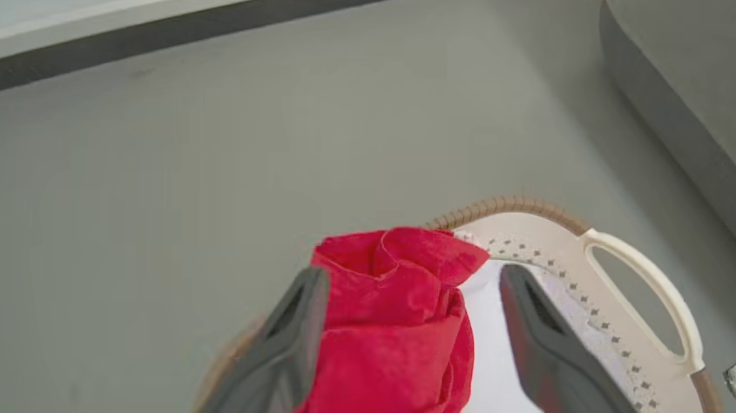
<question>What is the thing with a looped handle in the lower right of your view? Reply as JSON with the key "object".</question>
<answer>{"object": "basket"}</answer>
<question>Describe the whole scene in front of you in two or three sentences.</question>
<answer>Between two dark gripper fingers, a crumpled red cloth sits above a pale basket with a brown rim and a cream handle. The basket rests on a plain grey surface, with something white inside it. A dark strip runs along the top left, and a grey block-like object fills the top right corner.</answer>
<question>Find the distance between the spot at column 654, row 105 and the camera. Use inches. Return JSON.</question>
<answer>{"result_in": 18.1}</answer>
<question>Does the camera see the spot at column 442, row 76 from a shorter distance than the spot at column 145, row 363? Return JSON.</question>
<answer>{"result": false}</answer>
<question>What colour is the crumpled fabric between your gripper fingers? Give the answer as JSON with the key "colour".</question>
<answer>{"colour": "red"}</answer>
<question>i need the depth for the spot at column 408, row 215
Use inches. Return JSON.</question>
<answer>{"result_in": 18.3}</answer>
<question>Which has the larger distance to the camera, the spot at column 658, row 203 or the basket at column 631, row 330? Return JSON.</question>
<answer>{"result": "spot at column 658, row 203"}</answer>
